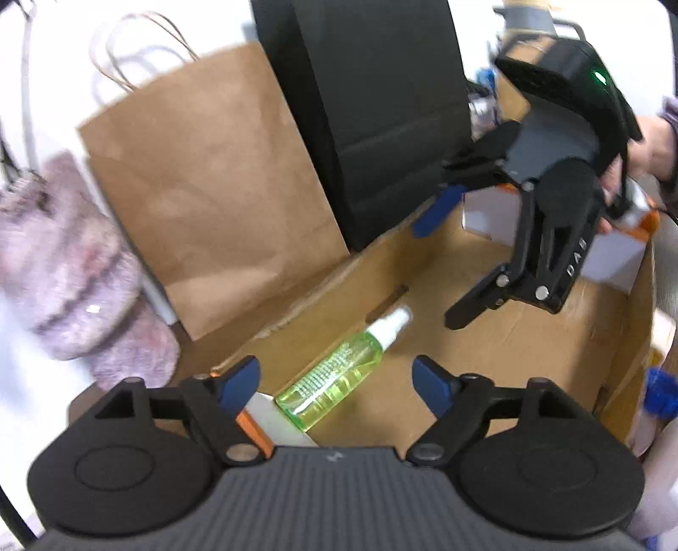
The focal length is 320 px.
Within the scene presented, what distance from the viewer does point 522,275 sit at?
0.463ft

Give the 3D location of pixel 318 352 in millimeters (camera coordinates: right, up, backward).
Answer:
(-16, -58, -262)

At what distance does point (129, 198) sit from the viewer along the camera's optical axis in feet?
0.825

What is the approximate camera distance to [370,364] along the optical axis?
23.9 cm

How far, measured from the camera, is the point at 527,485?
4.2 cm

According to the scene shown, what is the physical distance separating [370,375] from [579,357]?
17.8 cm

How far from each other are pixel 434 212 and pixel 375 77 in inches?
6.69

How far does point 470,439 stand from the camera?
64 mm

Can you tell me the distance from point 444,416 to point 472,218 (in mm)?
318

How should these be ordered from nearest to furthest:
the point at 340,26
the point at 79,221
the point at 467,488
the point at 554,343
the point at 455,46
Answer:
1. the point at 467,488
2. the point at 79,221
3. the point at 554,343
4. the point at 340,26
5. the point at 455,46

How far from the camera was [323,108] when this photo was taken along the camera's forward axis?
272 millimetres

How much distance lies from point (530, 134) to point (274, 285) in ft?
0.930

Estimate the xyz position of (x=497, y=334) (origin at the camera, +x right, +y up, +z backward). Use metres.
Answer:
(0.135, -0.043, -0.240)

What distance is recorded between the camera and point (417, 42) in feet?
0.948

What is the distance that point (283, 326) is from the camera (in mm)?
231

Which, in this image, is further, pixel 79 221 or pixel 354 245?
pixel 354 245

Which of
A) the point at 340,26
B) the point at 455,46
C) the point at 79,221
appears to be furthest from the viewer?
the point at 455,46

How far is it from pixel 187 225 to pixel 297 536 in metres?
0.302

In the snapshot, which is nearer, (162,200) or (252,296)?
(162,200)

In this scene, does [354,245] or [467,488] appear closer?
[467,488]

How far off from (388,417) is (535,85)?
23.5cm

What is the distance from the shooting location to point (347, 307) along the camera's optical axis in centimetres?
27.0

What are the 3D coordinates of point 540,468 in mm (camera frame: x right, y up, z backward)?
(41, -38, -46)
